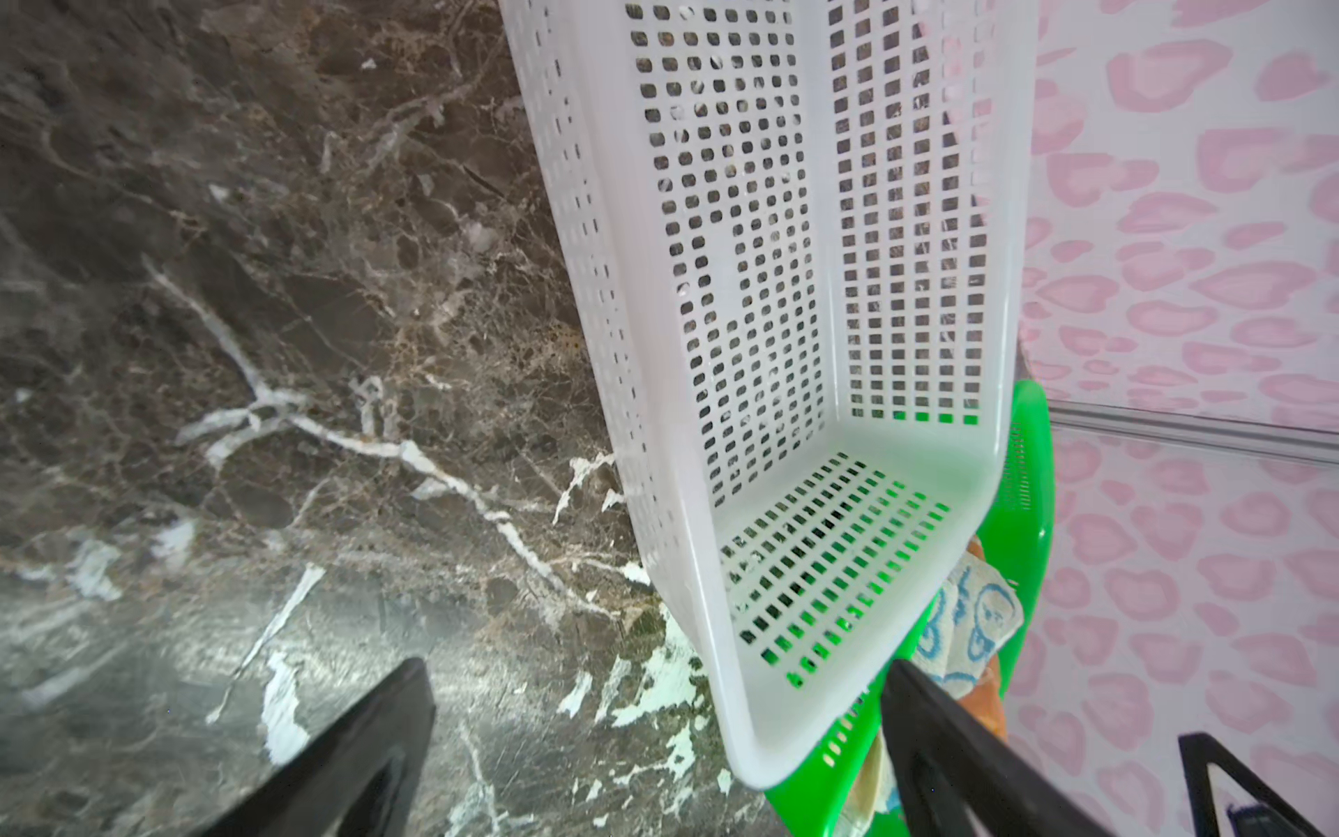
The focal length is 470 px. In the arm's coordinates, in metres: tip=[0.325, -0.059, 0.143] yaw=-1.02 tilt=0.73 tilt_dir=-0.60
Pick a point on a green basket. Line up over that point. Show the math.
Green basket: pixel (806, 800)
Spot straight below the gripper: (443, 499)
Gap right in the image ≈ 0.169 m
Gap up in the image ≈ -0.194 m
Image right, in the arm's axes = (cos(yaw), sin(yaw)) = (cos(-1.02), sin(-1.02)) = (0.523, -0.852)
Image up, in the arm's axes = (-sin(yaw), cos(yaw)) = (0.852, 0.523)
Move = gap right · image right + gap up · image up = 0.169 · (0.523, -0.852) + (-0.194) · (0.852, 0.523) = (-0.077, -0.245) m
Goal = tip + move = (0.325, -0.059) + (-0.077, -0.245) = (0.248, -0.304) m
Distance to move = √((-0.077)² + (-0.245)²) = 0.257 m
Lined up to begin with (within 0.02 m)? 0.257 ≥ 0.02, so no
